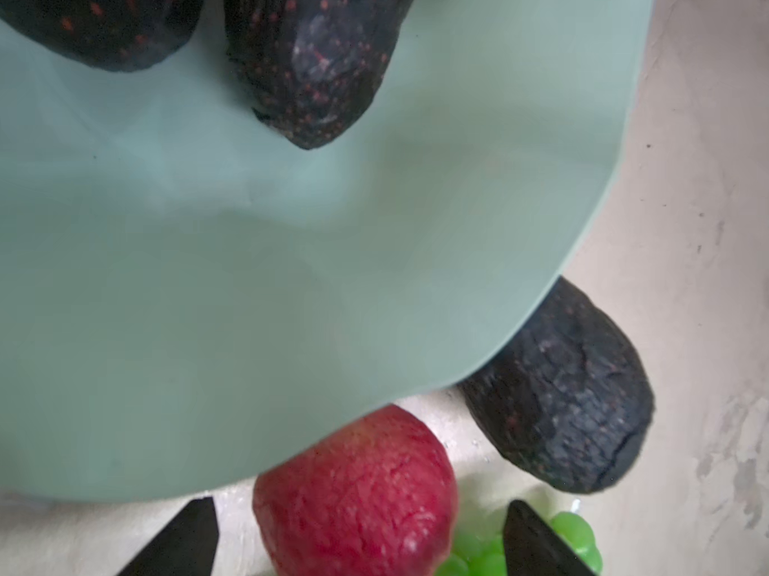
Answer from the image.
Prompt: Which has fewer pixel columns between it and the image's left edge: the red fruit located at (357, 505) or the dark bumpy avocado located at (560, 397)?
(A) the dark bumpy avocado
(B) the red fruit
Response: (B) the red fruit

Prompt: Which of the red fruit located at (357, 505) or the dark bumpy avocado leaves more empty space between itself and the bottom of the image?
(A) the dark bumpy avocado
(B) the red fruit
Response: (A) the dark bumpy avocado

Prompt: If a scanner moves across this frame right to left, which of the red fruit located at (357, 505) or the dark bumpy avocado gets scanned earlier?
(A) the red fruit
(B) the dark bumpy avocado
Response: (B) the dark bumpy avocado

